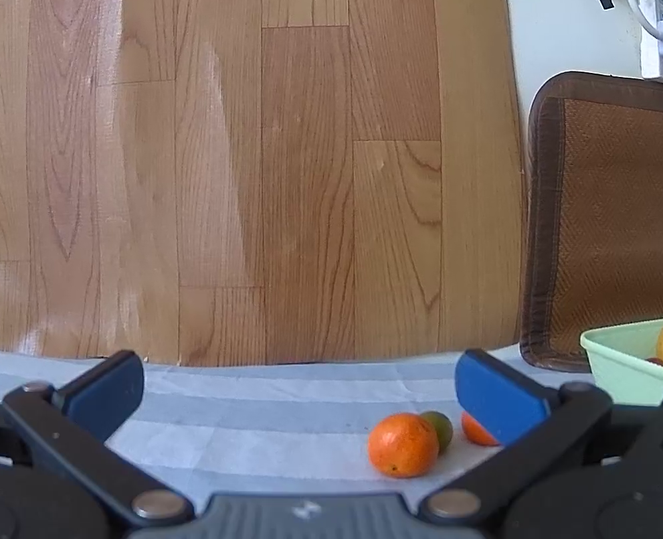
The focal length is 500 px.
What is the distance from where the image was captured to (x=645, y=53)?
1.508 ft

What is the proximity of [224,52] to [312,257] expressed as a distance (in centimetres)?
22.6

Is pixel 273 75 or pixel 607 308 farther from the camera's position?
pixel 607 308

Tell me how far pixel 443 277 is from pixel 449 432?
23.7 cm

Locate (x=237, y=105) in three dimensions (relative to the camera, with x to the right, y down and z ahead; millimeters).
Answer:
(-93, -162, 470)

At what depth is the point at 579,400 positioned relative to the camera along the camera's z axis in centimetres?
9.1

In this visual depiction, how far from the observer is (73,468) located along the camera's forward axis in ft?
0.216

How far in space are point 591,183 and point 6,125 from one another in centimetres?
64.7

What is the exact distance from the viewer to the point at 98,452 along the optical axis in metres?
0.071

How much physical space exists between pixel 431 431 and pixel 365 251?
0.259m

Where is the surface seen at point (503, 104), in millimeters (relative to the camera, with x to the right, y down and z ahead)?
(181, -170, 479)

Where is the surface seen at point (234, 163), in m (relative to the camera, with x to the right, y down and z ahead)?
(-0.095, -0.104, 0.477)

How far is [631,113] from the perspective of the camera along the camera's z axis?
460 millimetres

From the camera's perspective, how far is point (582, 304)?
0.508 metres

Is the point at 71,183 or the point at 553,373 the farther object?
the point at 71,183

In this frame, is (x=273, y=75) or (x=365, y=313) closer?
(x=273, y=75)

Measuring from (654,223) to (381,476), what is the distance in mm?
448

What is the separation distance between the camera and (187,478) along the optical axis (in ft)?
0.833

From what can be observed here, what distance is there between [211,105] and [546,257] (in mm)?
379

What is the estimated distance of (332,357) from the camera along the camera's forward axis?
50.9cm

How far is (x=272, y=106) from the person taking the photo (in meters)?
0.472
